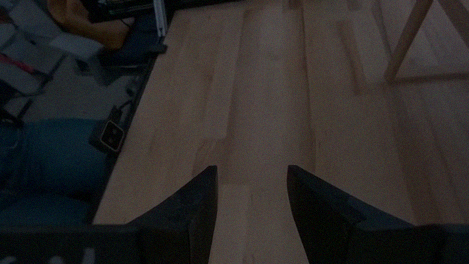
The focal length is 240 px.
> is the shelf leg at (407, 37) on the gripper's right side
yes
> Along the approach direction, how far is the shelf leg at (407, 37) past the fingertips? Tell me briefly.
The shelf leg at (407, 37): 255 mm.
